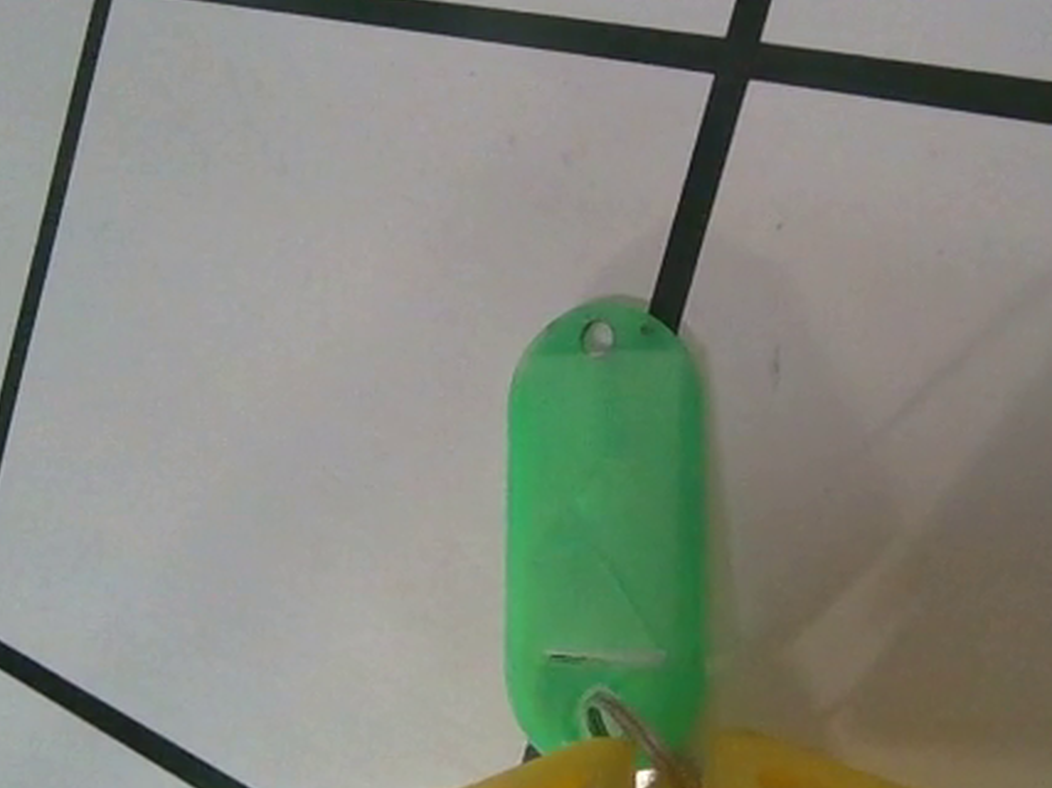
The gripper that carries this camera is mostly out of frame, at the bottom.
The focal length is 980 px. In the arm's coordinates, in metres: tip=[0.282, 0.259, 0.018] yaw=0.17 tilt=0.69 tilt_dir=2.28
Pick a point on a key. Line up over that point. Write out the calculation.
Key: at (602, 528)
Spot straight below the gripper: (675, 782)
Gap right in the picture ≈ -0.008 m
Gap up in the picture ≈ 0.025 m
Picture right, in the arm's axes = (cos(yaw), sin(yaw)) = (cos(0.17), sin(0.17)) = (0.986, 0.169)
Picture up, in the arm's axes = (-sin(yaw), cos(yaw)) = (-0.169, 0.986)
Move = gap right × picture right + gap up × picture up = -0.008 × (0.986, 0.169) + 0.025 × (-0.169, 0.986) = (-0.012, 0.023) m
Goal = tip + move = (0.282, 0.259) + (-0.012, 0.023) = (0.270, 0.282) m
Distance to move = √((-0.012)² + 0.023²) = 0.026 m
Already lined up (within 0.02 m)? 0.026 ≥ 0.02, so no
